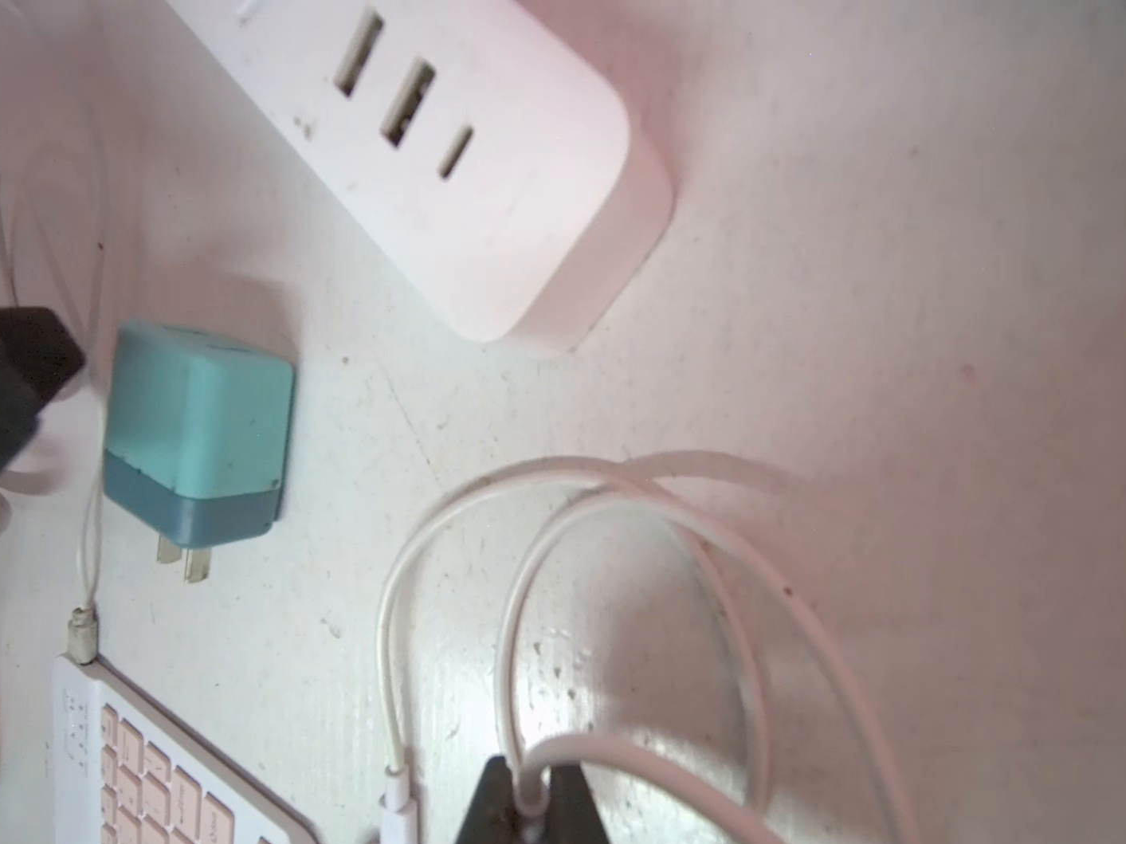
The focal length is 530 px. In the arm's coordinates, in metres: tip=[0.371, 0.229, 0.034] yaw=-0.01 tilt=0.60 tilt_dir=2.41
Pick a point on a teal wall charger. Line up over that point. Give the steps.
Teal wall charger: at (198, 410)
Going straight down, the gripper lands at: (586, 724)
Gap right in the image: about -0.087 m
Gap up in the image: about 0.062 m
Image right, in the arm's axes = (cos(yaw), sin(yaw)) = (cos(-0.01), sin(-0.01)) = (1.000, -0.010)
Image up, in the arm's axes = (-sin(yaw), cos(yaw)) = (0.010, 1.000)
Move = gap right * image right + gap up * image up = -0.087 * (1.000, -0.010) + 0.062 * (0.010, 1.000) = (-0.086, 0.063) m
New position = tip + move = (0.371, 0.229) + (-0.086, 0.063) = (0.285, 0.292) m
Length of the move = sqrt((-0.086)^2 + 0.063^2) = 0.107 m
Lined up before the move (within 0.02 m)? 0.107 >= 0.02, so no
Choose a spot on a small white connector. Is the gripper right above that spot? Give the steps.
Small white connector: at (400, 808)
Going straight down, the gripper lands at: (586, 724)
Gap right in the image: about -0.049 m
Gap up in the image: about -0.031 m
Image right, in the arm's axes = (cos(yaw), sin(yaw)) = (cos(-0.01), sin(-0.01)) = (1.000, -0.010)
Image up, in the arm's axes = (-sin(yaw), cos(yaw)) = (0.010, 1.000)
Move = gap right * image right + gap up * image up = -0.049 * (1.000, -0.010) + (-0.031) * (0.010, 1.000) = (-0.049, -0.031) m
New position = tip + move = (0.371, 0.229) + (-0.049, -0.031) = (0.322, 0.198) m
Length of the move = sqrt((-0.049)^2 + (-0.031)^2) = 0.058 m
Lined up (within 0.02 m)? 0.058 >= 0.02, so no
